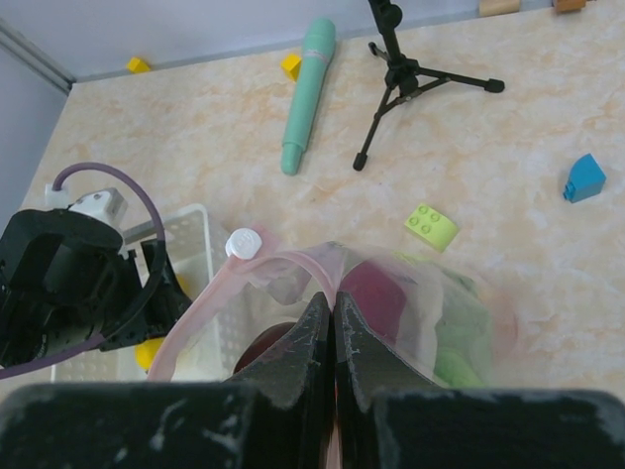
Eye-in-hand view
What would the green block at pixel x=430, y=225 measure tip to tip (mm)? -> 51 millimeters
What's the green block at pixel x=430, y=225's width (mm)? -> 34 millimeters
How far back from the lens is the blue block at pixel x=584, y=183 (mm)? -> 409 millimeters
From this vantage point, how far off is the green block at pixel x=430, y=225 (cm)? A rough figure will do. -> 46 centimeters
